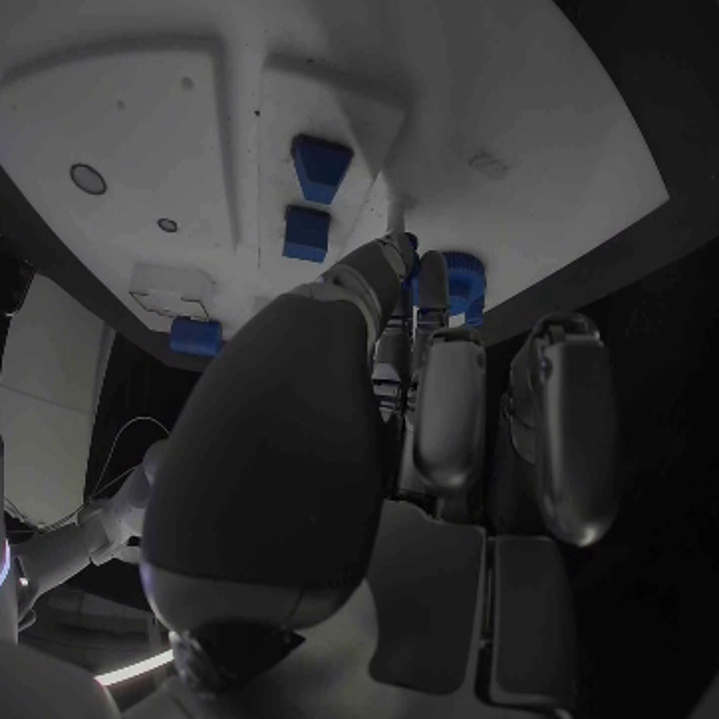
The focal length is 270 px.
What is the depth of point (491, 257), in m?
0.166
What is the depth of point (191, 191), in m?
0.115
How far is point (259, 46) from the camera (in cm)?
6.8
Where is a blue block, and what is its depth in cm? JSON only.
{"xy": [320, 167], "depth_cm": 9.2}
